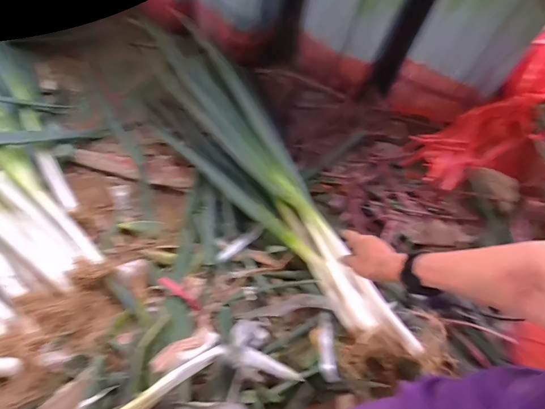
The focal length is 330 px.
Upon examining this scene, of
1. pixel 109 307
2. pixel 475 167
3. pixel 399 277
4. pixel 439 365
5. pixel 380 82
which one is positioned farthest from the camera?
pixel 380 82

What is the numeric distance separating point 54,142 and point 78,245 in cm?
33.4

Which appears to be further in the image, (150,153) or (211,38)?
(211,38)

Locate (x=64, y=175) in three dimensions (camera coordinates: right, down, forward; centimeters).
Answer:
(-52.2, -7.3, 82.5)

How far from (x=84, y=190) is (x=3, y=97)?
14.46 inches

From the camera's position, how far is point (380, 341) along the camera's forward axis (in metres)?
0.643

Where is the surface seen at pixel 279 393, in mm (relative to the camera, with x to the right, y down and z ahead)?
(13, 367, 636)

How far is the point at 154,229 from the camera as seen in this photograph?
2.577ft

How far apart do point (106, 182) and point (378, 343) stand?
2.427ft

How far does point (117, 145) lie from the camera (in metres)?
0.879

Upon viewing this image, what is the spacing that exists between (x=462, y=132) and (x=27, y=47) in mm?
1290

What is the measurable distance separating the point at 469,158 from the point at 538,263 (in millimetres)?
660

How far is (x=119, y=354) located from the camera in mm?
653

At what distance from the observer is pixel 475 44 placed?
2.643 ft

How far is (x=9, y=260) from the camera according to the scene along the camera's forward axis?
70.1 centimetres

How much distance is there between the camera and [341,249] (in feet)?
2.298

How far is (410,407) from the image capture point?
309 millimetres

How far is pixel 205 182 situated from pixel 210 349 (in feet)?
1.275

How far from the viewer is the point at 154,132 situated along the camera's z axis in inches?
35.39

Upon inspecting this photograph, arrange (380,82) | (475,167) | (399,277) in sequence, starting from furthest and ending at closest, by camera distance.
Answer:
(380,82) → (475,167) → (399,277)

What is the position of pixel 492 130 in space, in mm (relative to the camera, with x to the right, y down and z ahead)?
(598, -201, 894)

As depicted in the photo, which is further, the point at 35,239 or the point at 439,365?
the point at 35,239

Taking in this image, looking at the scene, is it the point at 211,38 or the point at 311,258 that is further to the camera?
the point at 211,38
